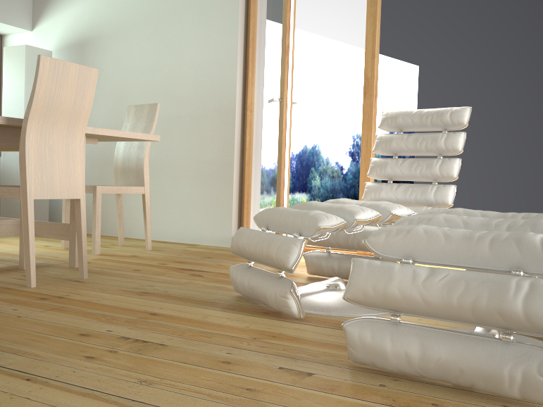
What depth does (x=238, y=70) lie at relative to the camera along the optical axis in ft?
15.1

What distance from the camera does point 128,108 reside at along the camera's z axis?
449 cm

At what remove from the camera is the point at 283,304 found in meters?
2.26

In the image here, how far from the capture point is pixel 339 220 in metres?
2.31

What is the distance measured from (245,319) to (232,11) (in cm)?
298

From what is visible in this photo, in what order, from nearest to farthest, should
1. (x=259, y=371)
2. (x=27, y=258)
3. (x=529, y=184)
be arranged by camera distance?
(x=259, y=371) < (x=27, y=258) < (x=529, y=184)

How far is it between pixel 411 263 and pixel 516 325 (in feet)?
1.06

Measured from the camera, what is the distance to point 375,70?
4240 millimetres

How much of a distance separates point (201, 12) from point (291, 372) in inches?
144

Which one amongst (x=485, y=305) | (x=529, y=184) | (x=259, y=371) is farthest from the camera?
(x=529, y=184)

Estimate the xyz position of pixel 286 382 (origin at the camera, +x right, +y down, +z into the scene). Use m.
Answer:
(0.04, 0.45, 1.57)

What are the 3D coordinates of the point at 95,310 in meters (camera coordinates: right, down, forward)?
(-0.66, 0.40, 2.32)

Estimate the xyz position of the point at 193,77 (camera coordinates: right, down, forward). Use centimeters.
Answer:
(-60, -97, 478)

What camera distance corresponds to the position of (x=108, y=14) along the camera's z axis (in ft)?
16.9

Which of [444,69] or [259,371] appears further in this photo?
[444,69]

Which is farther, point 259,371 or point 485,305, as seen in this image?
point 259,371

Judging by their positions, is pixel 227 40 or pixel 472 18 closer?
pixel 472 18

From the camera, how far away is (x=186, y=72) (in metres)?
4.80

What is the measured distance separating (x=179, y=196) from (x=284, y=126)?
1.37 metres

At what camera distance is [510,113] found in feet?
12.7

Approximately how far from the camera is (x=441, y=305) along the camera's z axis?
5.03 feet

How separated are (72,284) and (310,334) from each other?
1.29m

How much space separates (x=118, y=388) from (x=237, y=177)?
10.7 ft
